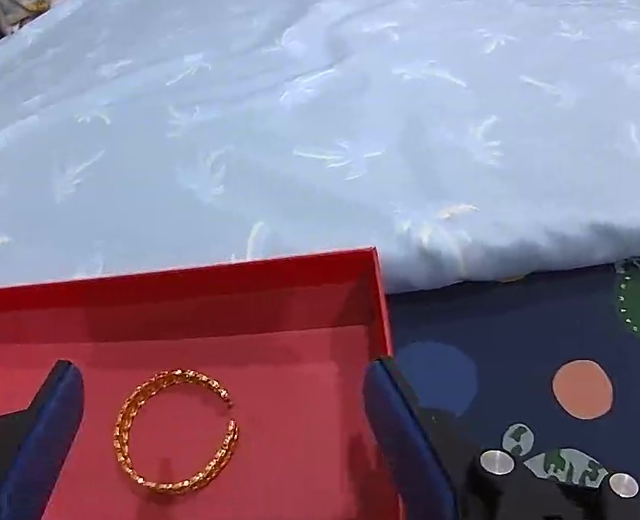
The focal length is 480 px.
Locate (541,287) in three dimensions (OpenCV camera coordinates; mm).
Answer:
(112, 14, 223)

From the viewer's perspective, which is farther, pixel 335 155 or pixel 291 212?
pixel 335 155

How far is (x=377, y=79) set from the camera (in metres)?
0.315

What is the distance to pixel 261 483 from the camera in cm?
17.6

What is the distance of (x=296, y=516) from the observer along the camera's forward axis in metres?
0.165

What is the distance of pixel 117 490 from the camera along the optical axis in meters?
0.177

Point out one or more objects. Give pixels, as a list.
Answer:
- gold bangle (177,431)

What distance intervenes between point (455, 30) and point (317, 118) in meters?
0.178

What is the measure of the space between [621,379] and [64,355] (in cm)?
27.9

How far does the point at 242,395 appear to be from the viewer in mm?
205

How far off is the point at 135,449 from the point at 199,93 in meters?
0.260

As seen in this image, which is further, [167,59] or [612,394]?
[167,59]

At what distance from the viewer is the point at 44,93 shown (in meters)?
0.407

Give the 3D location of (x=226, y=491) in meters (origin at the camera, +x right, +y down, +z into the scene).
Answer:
(-0.034, 0.094, 0.175)

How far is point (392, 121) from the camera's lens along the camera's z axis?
276mm

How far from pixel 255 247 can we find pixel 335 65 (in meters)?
0.188

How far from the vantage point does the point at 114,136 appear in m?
0.317

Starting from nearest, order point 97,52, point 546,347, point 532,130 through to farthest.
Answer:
point 546,347 → point 532,130 → point 97,52
